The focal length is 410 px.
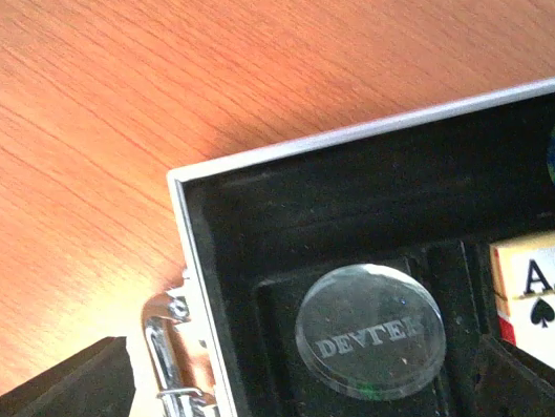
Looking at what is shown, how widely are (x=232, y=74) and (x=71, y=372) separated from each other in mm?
149

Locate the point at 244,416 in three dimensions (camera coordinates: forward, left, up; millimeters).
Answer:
(164, 13, -83)

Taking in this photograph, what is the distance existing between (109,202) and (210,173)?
0.070 meters

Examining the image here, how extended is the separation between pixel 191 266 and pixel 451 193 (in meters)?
0.110

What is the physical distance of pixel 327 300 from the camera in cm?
17.7

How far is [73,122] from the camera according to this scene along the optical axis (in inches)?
7.98

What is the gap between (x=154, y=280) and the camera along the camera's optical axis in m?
0.203

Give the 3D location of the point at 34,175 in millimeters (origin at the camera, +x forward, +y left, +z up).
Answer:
(207, 119, 16)

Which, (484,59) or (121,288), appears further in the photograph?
(121,288)

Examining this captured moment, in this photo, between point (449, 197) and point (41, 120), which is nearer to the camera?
point (449, 197)

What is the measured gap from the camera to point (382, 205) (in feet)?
0.553

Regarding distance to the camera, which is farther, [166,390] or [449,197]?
[166,390]

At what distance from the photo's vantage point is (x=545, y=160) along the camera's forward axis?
169 millimetres

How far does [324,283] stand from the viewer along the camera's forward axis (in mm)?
176

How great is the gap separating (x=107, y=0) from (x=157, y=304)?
14.3 cm

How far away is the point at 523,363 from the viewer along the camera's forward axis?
0.074 meters

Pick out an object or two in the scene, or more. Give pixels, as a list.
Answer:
- clear disc [372, 330]

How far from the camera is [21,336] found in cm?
21.4
